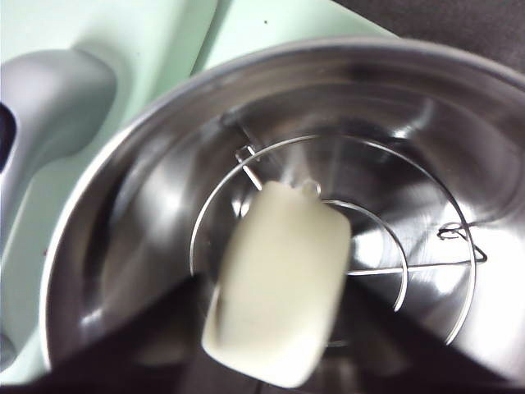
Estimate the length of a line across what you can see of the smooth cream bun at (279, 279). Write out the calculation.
Actual size ≈ 3.5 cm
Edges: (221, 262), (341, 298)
Size in pixels = sqrt((341 - 221)^2 + (298 - 262)^2) = 125 px
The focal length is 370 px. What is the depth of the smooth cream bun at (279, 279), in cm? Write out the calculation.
Distance from the camera = focal length * actual size / size in pixels = 370 * 3.5 / 125 = 10.4 cm
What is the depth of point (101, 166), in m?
0.089
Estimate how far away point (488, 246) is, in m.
0.133
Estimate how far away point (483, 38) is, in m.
0.193
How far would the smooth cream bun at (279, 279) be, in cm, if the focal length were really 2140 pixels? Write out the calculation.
Distance from the camera = focal length * actual size / size in pixels = 2140 * 3.5 / 125 = 59.9 cm
